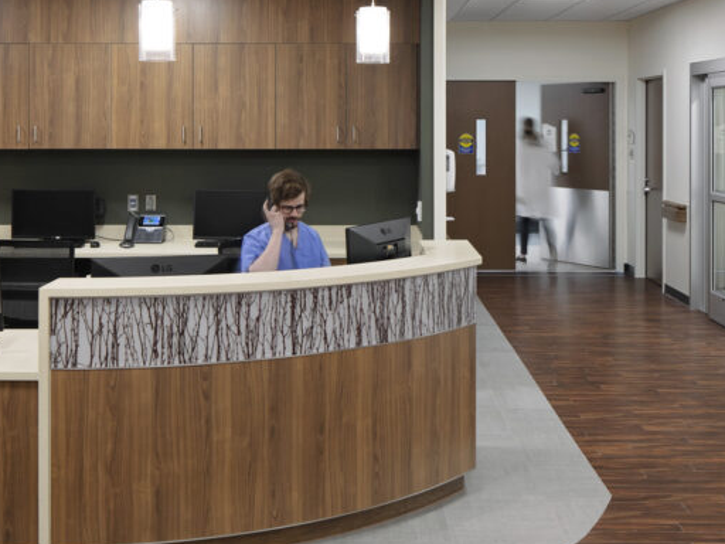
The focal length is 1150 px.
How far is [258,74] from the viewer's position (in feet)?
24.3

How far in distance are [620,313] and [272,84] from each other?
397 cm

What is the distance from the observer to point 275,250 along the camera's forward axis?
4.78 meters

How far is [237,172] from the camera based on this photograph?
7.91 m

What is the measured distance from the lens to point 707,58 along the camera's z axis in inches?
366

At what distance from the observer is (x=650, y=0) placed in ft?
32.2

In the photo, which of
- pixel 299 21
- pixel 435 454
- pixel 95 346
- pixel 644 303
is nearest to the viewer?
pixel 95 346

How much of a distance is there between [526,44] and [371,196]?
4668 mm

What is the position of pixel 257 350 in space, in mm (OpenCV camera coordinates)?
(-372, 276, 4061)

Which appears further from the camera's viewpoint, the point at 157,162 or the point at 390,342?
the point at 157,162

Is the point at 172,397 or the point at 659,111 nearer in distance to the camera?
the point at 172,397

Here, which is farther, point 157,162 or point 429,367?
point 157,162

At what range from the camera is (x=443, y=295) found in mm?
4653

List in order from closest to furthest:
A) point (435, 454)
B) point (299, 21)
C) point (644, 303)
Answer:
point (435, 454) < point (299, 21) < point (644, 303)

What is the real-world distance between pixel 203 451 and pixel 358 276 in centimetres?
83

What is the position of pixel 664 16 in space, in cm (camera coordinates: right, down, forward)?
(277, -235, 1056)

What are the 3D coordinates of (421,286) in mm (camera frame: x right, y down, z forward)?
(230, 58, 4515)

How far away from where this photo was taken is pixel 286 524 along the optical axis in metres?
4.19

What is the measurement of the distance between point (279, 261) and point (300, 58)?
283cm

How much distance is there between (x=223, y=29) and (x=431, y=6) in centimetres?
134

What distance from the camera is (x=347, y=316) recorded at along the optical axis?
14.0 ft

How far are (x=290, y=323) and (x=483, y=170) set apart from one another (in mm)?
8271

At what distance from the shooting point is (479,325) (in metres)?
9.12
